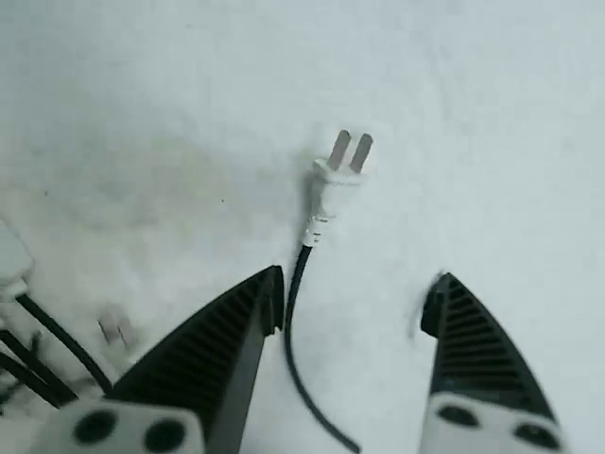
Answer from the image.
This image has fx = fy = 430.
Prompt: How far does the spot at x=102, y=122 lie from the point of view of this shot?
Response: 18.3cm.

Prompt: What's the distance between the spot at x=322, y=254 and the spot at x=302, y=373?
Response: 6.4cm.

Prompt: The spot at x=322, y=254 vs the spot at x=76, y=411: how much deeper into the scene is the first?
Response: 12.0cm.

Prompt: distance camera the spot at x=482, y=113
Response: 17.0cm.

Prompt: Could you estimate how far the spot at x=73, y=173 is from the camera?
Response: 19.0cm.

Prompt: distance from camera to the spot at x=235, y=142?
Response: 18.1cm.

